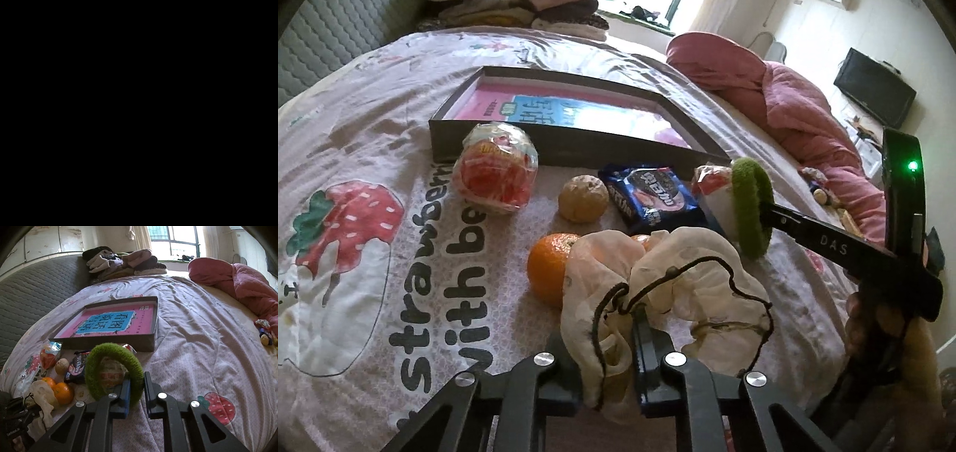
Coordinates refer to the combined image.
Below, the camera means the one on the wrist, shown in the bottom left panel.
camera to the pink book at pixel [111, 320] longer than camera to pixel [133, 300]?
no

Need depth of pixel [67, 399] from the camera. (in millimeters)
Looks like 128 millimeters.

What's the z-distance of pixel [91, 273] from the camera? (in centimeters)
Around 109.1 centimeters.

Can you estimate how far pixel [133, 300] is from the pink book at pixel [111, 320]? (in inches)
Around 4.7 inches.

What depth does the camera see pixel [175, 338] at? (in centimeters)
I'd estimate 20.8 centimeters.

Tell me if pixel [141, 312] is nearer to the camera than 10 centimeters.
no

